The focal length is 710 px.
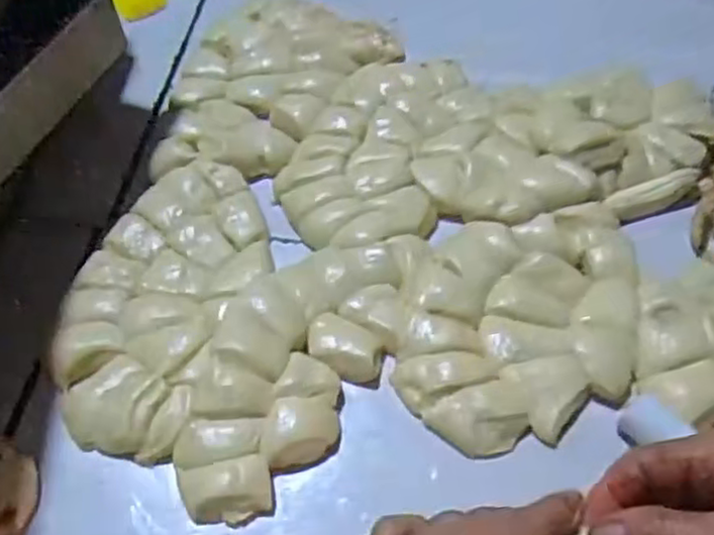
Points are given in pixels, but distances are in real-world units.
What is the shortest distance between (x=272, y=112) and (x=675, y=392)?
0.35 meters

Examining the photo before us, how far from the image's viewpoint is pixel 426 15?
30.86 inches

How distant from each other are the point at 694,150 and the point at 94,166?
1.455ft

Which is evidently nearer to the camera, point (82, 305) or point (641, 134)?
point (82, 305)

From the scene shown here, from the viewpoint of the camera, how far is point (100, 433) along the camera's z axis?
0.42 m

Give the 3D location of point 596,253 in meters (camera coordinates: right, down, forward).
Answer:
(0.158, -0.009, 0.482)

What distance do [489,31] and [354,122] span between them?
0.31 metres

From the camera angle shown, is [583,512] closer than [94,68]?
Yes

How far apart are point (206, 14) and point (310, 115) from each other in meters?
0.19

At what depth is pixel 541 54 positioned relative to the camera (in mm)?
756

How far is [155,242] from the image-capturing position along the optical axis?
49.2cm

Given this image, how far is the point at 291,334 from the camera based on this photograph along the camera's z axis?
0.45 m

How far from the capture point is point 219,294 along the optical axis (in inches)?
18.91

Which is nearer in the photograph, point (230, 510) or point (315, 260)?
point (230, 510)

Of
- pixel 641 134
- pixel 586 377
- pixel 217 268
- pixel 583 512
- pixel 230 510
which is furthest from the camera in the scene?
pixel 641 134

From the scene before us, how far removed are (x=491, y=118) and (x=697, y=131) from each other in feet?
0.49

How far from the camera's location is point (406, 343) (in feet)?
1.49

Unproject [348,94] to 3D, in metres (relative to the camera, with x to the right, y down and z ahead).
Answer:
(-0.007, -0.139, 0.571)

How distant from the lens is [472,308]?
18.21 inches

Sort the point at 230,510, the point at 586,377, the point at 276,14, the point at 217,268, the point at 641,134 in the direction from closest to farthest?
the point at 230,510
the point at 586,377
the point at 217,268
the point at 641,134
the point at 276,14

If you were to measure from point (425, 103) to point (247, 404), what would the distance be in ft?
0.92

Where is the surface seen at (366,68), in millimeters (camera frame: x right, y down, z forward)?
(7, -164, 585)

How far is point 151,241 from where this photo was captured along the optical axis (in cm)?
49.2
